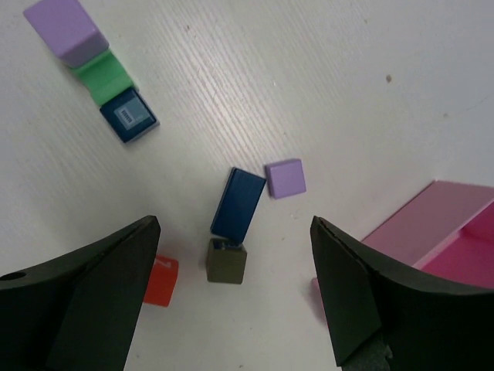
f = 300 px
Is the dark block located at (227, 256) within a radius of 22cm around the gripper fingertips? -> Yep
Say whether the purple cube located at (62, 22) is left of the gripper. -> Yep
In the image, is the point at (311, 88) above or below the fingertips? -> The point at (311, 88) appears above the fingertips in the image.
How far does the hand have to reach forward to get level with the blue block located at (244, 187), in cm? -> The blue block located at (244, 187): 8.2cm.
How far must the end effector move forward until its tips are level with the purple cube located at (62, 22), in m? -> 0.103m forward.
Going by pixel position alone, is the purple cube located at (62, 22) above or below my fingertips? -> The purple cube located at (62, 22) appears above the fingertips in the photo.
